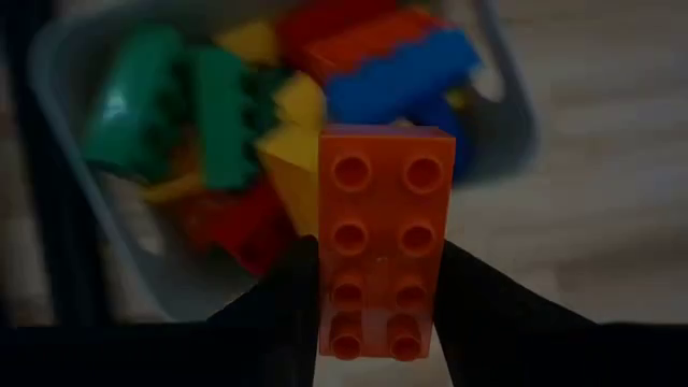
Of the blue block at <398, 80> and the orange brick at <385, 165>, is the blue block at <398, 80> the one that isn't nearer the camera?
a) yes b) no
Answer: a
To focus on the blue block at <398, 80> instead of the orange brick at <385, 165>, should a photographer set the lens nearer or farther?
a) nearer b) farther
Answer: b
